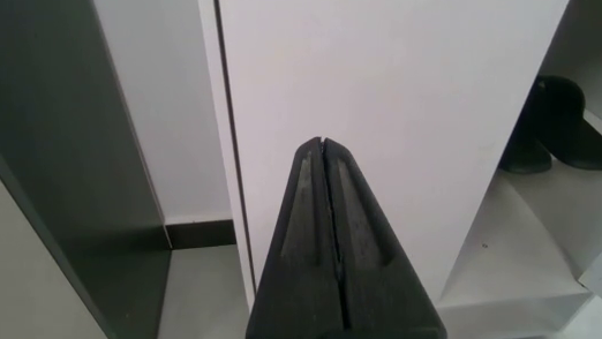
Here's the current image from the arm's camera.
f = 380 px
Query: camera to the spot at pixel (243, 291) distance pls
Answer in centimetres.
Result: Approx. 74.8 cm
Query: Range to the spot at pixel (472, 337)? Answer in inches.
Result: Approx. 25.4 in
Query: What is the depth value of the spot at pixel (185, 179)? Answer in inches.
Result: Approx. 28.2 in
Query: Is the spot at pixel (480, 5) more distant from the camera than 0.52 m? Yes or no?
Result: No
